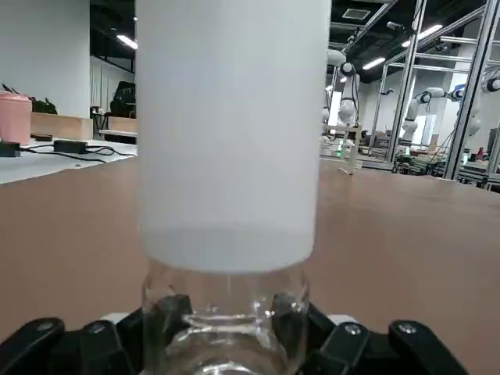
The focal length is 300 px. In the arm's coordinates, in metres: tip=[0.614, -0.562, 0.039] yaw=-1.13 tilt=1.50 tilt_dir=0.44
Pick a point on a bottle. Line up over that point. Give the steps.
Bottle: pixel (227, 329)
Where the gripper would land: (228, 361)
Offset right in the picture: about 0.000 m
Offset up in the picture: about -0.061 m (measured parallel to the ground, though from here the point appears above the landing spot)
Picture right, in the arm's axes = (cos(yaw), sin(yaw)) = (cos(-1.13), sin(-1.13)) = (0.427, -0.904)
Picture up, in the arm's axes = (-sin(yaw), cos(yaw)) = (0.904, 0.427)
Move = offset right * picture right + offset up * picture up = 0.000 * (0.427, -0.904) + (-0.061) * (0.904, 0.427) = (-0.055, -0.026) m
Goal = tip + move = (0.614, -0.562) + (-0.055, -0.026) = (0.559, -0.588) m
Length of the move = sqrt((-0.055)^2 + (-0.026)^2) = 0.061 m
Lined up already (within 0.02 m)? 0.061 >= 0.02, so no
